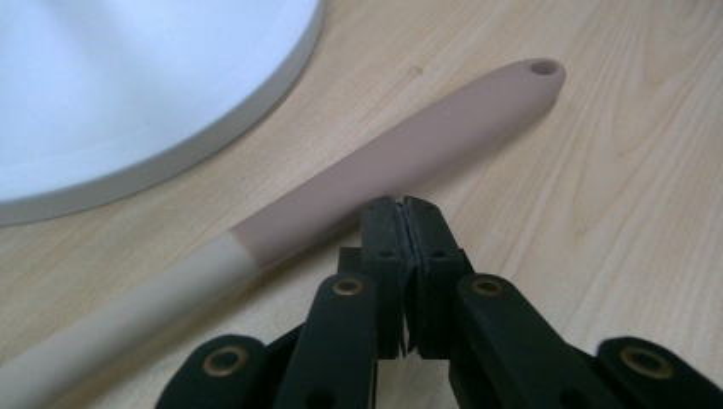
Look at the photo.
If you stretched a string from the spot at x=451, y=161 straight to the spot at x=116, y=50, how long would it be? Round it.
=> ~0.12 m
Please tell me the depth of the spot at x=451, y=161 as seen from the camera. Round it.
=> 0.11 m or so.
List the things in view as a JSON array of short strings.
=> ["white round plate-like object", "two-tone beige and mauve-brown handle", "black gripper", "light wood-grain surface"]
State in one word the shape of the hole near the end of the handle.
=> Oval
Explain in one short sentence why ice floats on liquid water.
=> Ice floats because it is less dense than liquid water.
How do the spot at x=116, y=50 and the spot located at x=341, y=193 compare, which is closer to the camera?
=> The spot located at x=341, y=193 is closer to the camera.
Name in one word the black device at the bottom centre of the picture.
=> Gripper
